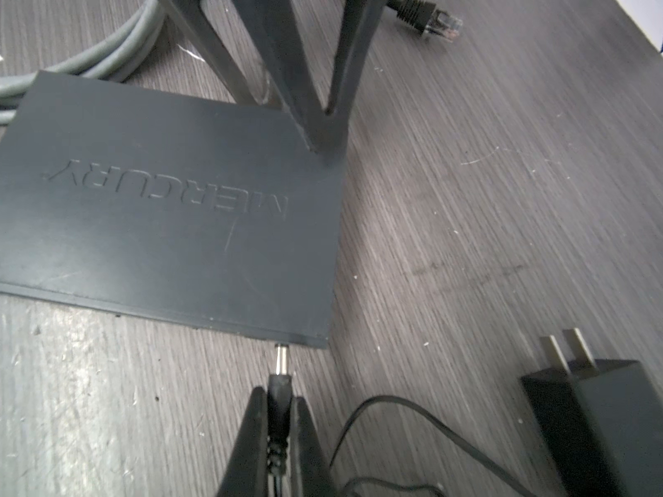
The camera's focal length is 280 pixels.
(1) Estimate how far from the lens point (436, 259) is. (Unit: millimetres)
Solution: 158 millimetres
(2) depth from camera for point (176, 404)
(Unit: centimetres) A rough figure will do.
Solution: 11 centimetres
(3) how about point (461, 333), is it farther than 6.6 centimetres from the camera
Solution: yes
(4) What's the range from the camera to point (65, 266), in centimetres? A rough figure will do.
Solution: 10 centimetres
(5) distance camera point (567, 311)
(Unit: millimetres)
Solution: 163 millimetres
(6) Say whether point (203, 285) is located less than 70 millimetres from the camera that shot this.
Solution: no
